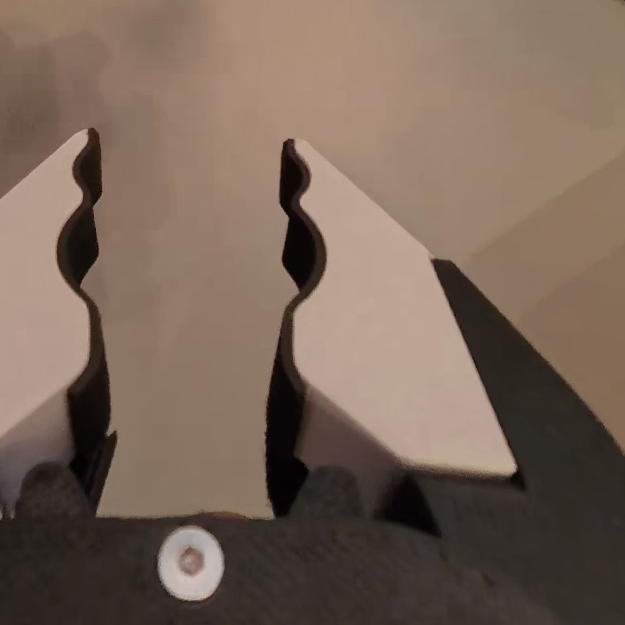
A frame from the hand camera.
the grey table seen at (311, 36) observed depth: 310 millimetres
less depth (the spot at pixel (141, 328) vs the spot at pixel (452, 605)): The spot at pixel (452, 605)
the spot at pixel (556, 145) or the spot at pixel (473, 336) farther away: The spot at pixel (556, 145)
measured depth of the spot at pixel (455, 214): 308 millimetres
